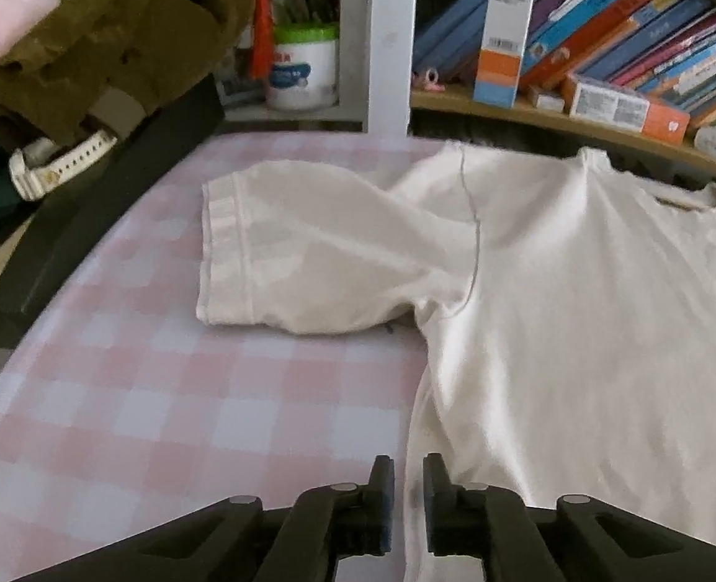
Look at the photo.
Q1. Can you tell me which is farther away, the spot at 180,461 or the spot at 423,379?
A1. spot at 423,379

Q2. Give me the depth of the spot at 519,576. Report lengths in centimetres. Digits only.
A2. 5.7

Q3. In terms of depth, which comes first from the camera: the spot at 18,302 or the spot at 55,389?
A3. spot at 55,389

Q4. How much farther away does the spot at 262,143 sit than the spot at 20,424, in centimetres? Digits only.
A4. 25.3

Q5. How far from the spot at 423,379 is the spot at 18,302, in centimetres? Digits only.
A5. 26.1

